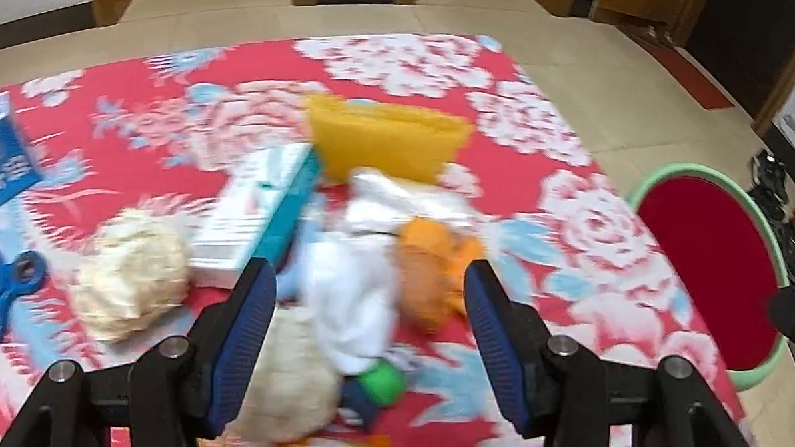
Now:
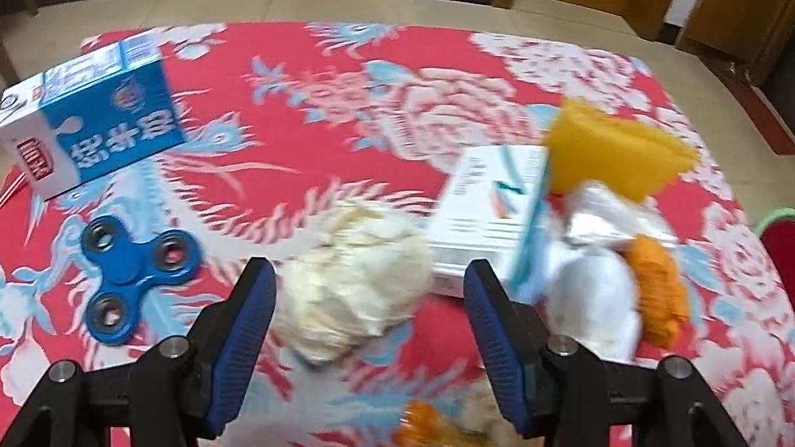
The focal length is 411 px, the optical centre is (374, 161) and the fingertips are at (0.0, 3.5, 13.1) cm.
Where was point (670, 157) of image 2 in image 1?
[432, 135]
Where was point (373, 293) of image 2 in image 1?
[122, 284]
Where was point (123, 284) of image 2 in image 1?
out of view
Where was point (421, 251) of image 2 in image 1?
[163, 248]
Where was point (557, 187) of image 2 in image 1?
[336, 178]
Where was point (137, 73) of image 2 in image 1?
out of view
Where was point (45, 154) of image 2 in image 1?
out of view
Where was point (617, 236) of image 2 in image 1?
[397, 220]
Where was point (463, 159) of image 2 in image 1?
[246, 164]
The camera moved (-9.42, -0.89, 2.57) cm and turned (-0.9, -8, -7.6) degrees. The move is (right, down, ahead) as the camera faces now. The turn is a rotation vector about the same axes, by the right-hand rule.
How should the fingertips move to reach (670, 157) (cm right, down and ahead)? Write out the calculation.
In image 1: (432, 135)
Lens distortion: too large to triangulate
Depth ≈ 17.0 cm
Right of the camera ≈ 15.1 cm
Down from the camera ≈ -0.2 cm
Offset = (right, down, depth) - fingertips = (15.1, -0.2, 17.0) - (0.0, 3.5, 13.1) = (15.1, -3.7, 3.9) cm
Between the fingers? no
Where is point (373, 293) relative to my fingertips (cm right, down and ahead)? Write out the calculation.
In image 1: (122, 284)
Lens distortion: too large to triangulate
Depth ≈ 14.0 cm
Right of the camera ≈ -0.1 cm
Down from the camera ≈ 4.7 cm
Offset = (right, down, depth) - fingertips = (-0.1, 4.7, 14.0) - (0.0, 3.5, 13.1) = (-0.1, 1.2, 0.9) cm
Between the fingers? maybe
